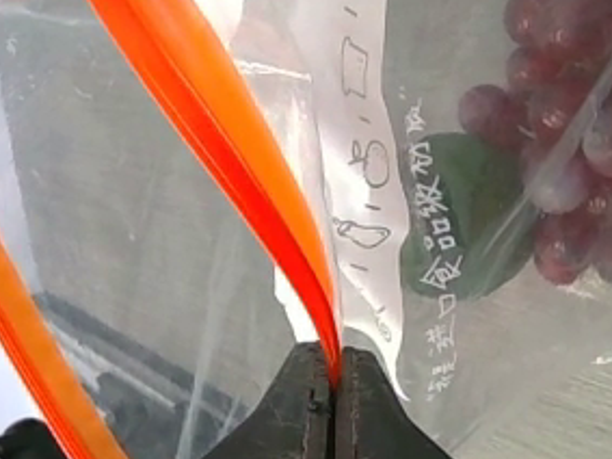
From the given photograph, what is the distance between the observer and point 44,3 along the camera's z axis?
2.287ft

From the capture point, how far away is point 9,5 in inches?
29.63

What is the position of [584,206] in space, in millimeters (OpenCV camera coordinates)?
(89, -7, 265)

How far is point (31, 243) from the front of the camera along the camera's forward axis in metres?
0.870

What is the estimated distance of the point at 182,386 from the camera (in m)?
0.681

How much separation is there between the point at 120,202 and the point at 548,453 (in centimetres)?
41.6

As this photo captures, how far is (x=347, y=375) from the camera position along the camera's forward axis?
0.123m

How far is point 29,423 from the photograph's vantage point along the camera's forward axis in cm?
65.8

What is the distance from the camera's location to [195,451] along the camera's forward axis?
0.688 metres

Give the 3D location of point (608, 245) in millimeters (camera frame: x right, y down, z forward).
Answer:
(99, 5, 271)

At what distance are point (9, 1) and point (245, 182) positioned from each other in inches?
27.51

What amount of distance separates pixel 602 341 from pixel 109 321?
1.714 feet

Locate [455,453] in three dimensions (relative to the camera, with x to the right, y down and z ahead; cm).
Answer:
(7.9, 11.9, 44.1)

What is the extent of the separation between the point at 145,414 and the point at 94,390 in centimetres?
11.9

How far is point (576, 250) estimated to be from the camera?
0.270 m

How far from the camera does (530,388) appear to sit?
377mm
